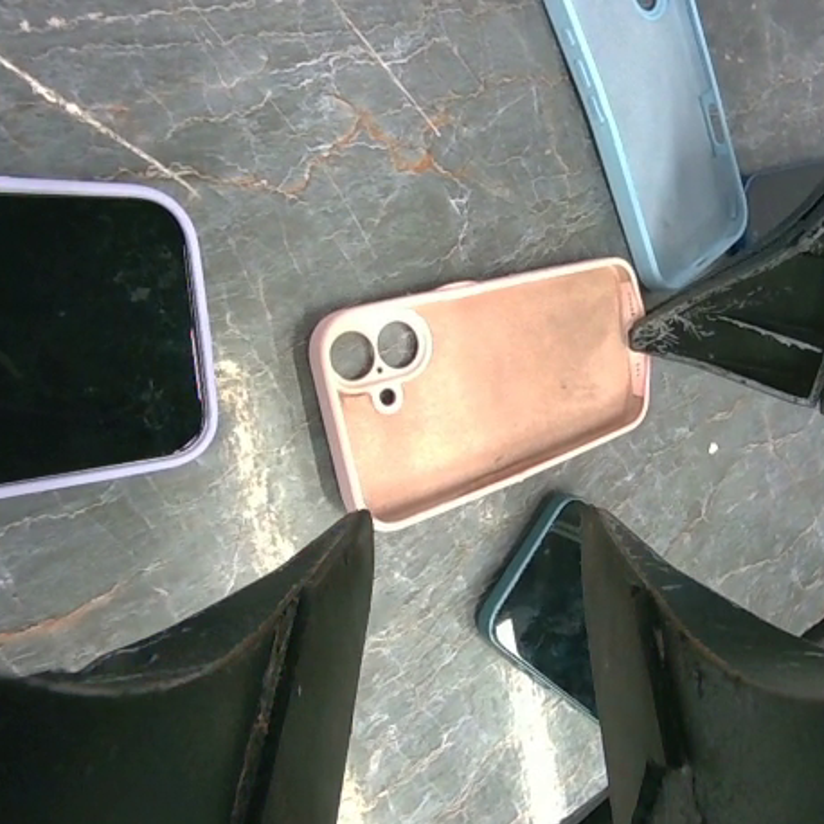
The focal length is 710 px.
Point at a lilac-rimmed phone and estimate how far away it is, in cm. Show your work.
Location: (40, 331)
Edge pixels: (57, 182), (57, 488)
Size in pixels = 488 - 182 = 306 px
Actual size ~ 7.6 cm
Distance from the camera = focal length * actual size / size in pixels = 710 * 7.6 / 306 = 17.6 cm
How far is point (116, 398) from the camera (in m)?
0.184
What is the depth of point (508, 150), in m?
0.267
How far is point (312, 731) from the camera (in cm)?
9.6
